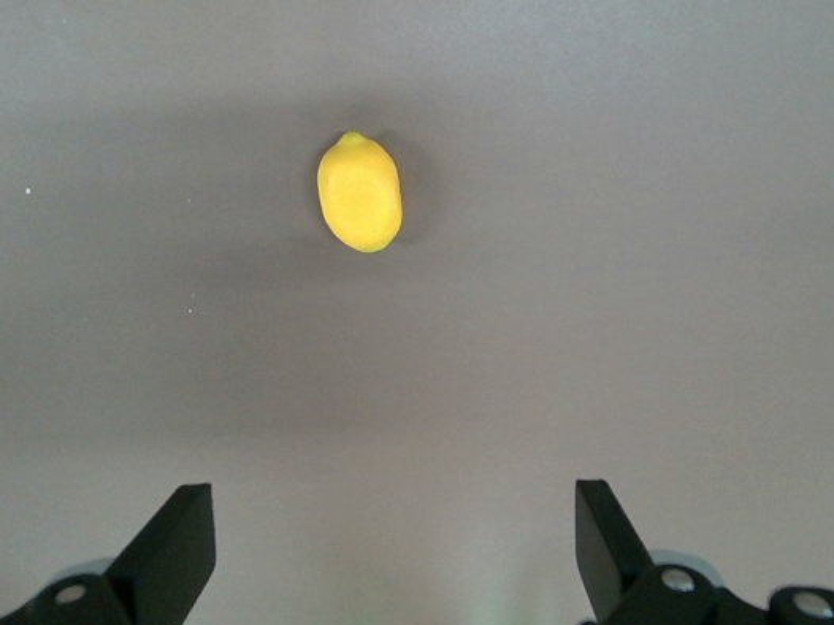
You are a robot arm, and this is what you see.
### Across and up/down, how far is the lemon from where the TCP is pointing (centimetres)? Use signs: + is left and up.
(4.2, 9.2)

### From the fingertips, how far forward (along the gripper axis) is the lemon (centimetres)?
29.4

